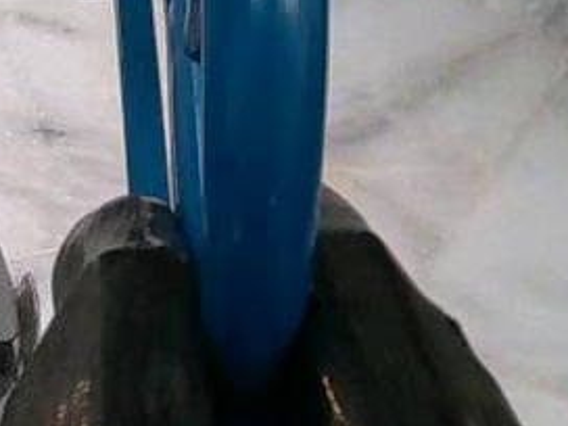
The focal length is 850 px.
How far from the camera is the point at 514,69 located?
98.9 cm

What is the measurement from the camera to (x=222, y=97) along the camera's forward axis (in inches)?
2.44

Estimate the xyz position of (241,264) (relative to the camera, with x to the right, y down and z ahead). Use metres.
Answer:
(-0.003, 0.004, 0.064)

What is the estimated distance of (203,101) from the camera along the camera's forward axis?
6.3 cm

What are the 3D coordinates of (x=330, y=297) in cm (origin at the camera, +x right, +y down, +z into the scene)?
(0.4, 0.7, 6.9)

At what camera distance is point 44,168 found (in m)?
0.866

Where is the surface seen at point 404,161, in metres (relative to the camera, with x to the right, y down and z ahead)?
(0.120, -0.051, 0.921)

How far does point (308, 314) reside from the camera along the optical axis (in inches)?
2.65

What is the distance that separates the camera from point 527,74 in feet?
3.243

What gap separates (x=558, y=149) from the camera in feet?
3.101

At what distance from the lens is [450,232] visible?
34.96 inches

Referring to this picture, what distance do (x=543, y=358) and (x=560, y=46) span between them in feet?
1.194

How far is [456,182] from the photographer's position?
3.003ft

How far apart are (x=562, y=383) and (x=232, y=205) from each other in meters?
0.825

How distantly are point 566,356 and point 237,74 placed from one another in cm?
83.9
